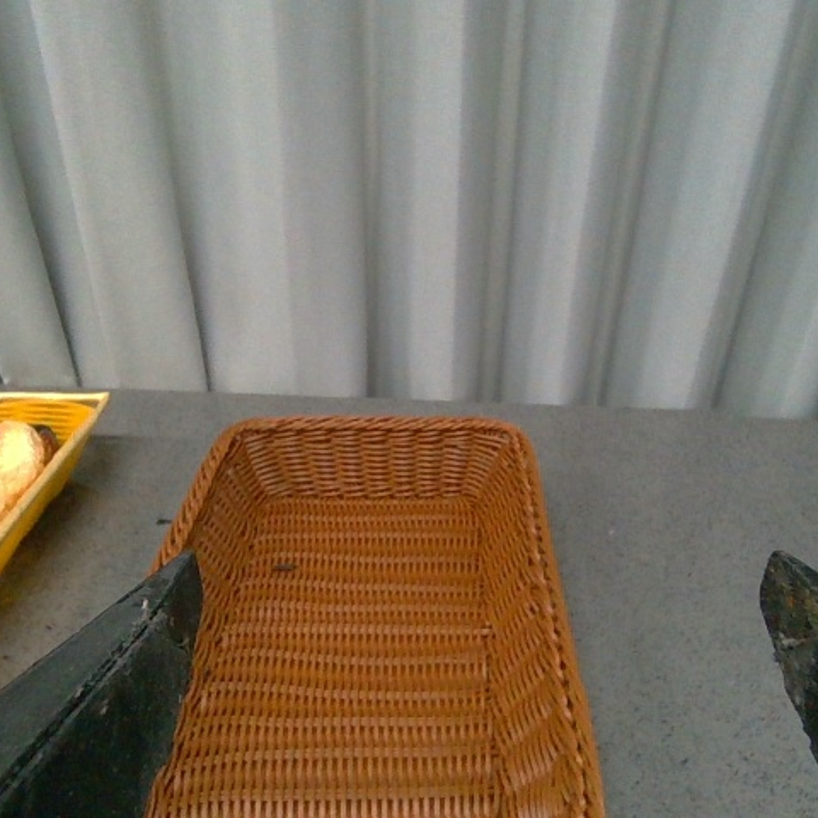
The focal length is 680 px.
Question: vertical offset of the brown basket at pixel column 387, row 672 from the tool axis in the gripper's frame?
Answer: Down by 26.8 cm.

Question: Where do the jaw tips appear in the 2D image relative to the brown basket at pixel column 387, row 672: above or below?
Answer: Above.

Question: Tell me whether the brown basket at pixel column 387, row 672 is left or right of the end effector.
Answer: Left.

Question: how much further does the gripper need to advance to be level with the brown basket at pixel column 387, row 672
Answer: 20.1 cm.

